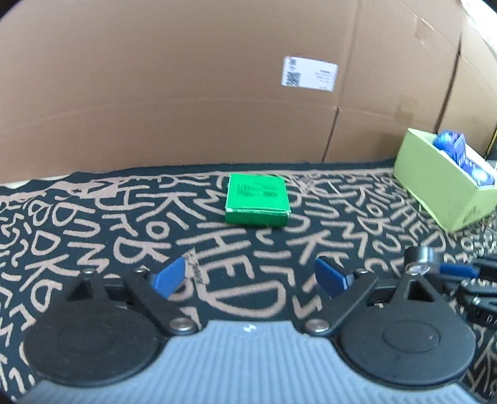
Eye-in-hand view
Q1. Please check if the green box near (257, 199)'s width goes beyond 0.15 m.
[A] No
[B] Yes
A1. A

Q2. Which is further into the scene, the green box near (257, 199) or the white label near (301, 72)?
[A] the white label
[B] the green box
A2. A

